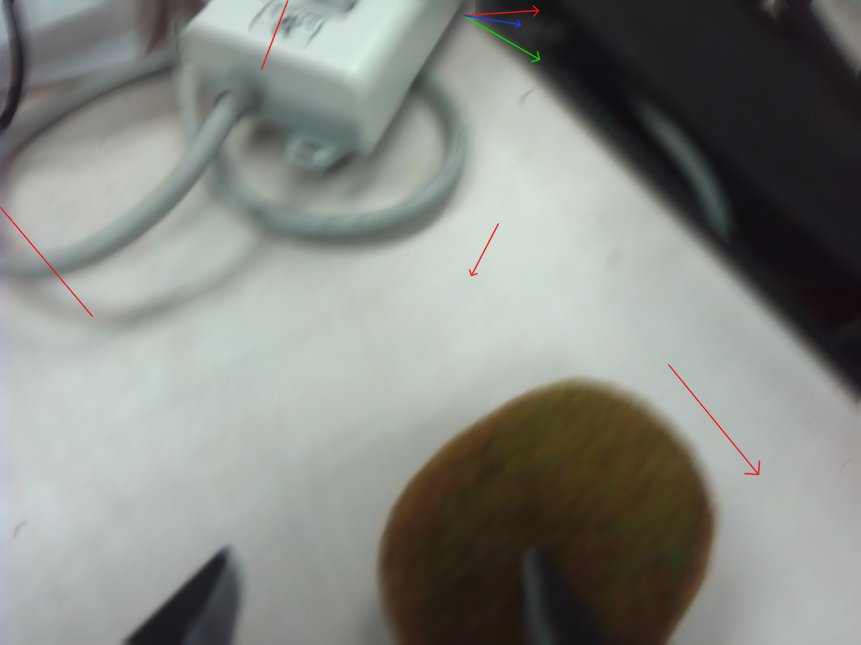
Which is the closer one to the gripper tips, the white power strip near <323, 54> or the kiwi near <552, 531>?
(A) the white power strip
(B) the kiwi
(B)
